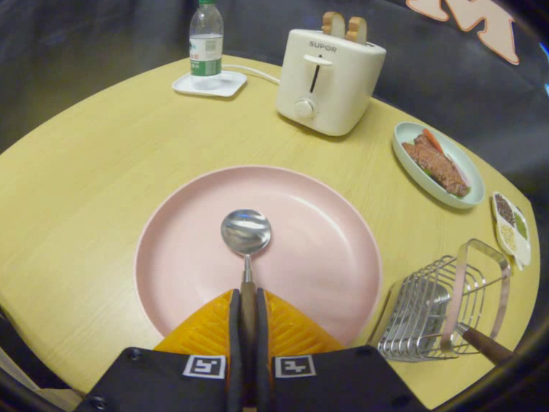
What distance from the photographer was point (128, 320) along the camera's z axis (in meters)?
0.151

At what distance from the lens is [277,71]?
0.528m

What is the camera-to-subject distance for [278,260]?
0.205m

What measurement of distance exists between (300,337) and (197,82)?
47.9cm

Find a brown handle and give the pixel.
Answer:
(484, 345)

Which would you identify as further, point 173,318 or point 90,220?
point 90,220

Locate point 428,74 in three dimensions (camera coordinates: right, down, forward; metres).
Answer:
(0.418, -0.383, 0.423)

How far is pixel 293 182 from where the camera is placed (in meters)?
0.243

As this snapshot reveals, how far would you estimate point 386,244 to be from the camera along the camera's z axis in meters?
0.238

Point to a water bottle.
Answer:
[205,42]

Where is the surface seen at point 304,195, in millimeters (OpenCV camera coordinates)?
(31, -12, 243)

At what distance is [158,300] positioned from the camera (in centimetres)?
15.5

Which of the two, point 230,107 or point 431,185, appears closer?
point 431,185

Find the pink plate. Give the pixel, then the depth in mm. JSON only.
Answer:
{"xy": [190, 247], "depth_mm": 197}

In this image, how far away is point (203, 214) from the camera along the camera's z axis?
219mm

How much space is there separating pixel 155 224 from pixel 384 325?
236mm

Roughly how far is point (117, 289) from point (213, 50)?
44.0 centimetres

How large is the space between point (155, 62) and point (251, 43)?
0.382 m

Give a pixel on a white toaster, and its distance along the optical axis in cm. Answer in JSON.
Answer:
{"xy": [327, 81], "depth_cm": 26.5}

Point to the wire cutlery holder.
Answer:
(439, 305)

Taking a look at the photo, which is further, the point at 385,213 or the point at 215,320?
the point at 385,213

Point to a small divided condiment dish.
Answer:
(509,227)

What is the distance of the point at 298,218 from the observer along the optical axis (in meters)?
0.233
